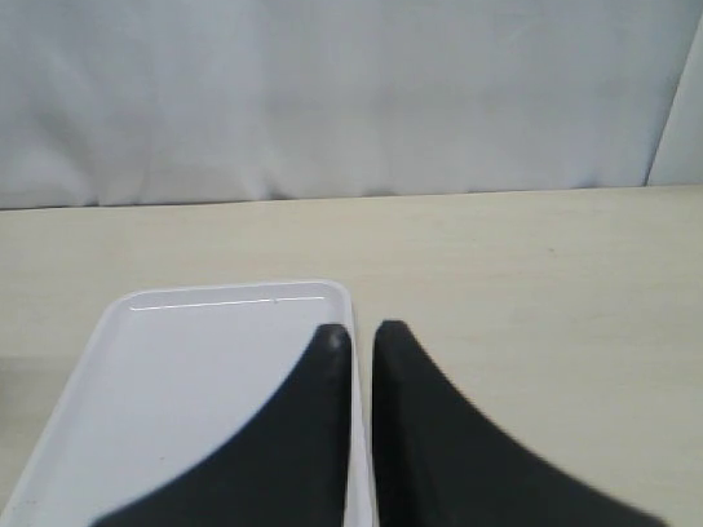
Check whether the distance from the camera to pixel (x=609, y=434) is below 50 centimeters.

yes

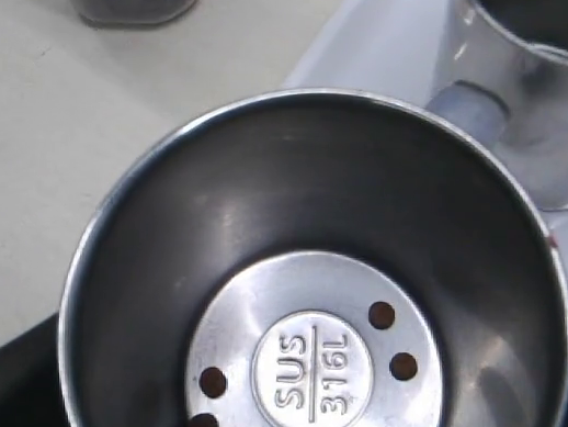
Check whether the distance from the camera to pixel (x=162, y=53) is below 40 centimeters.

yes

